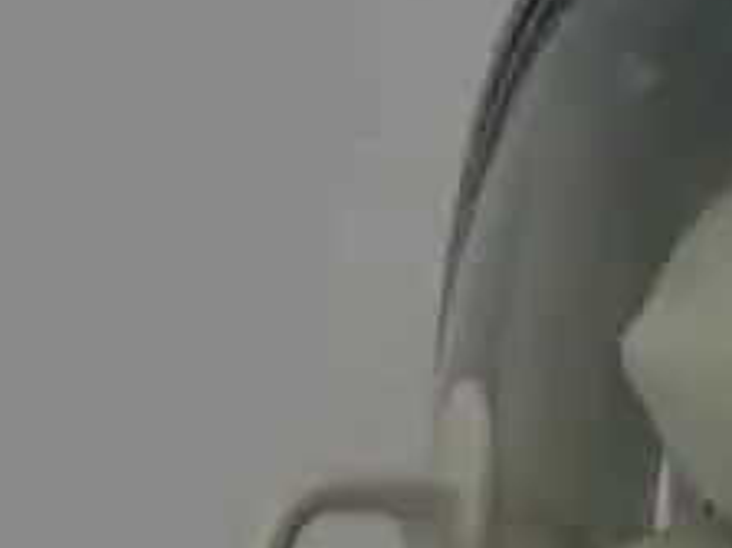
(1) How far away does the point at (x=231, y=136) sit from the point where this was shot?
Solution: 543 millimeters
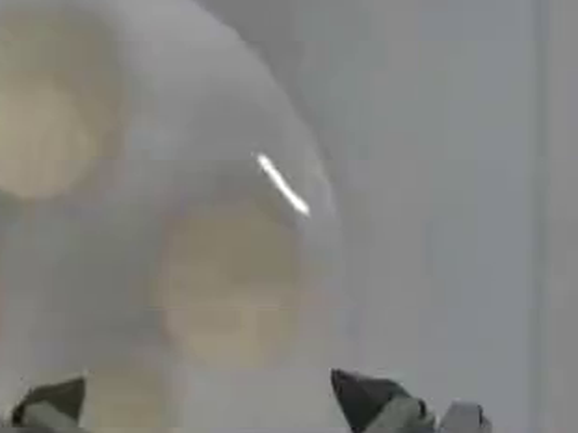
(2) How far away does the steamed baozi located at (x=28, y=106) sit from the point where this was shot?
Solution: 254 millimeters
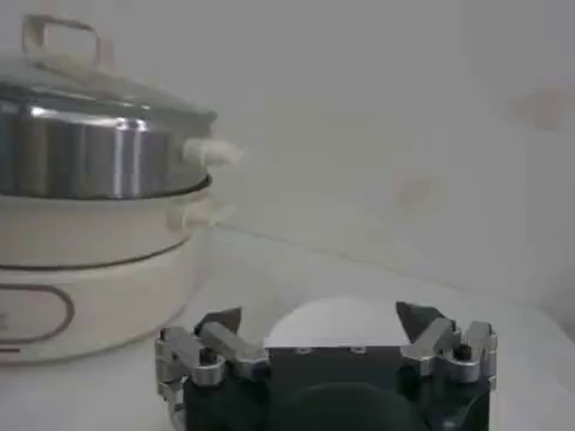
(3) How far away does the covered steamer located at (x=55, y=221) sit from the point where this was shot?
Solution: 283 millimeters
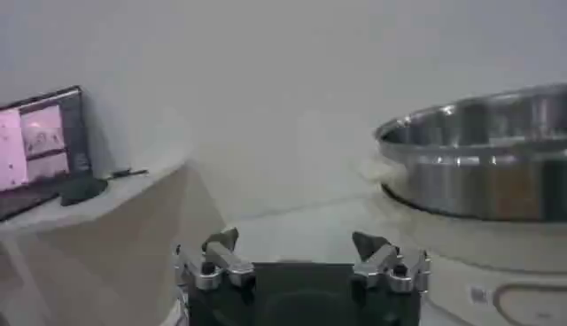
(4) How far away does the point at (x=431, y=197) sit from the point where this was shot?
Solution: 306 millimeters
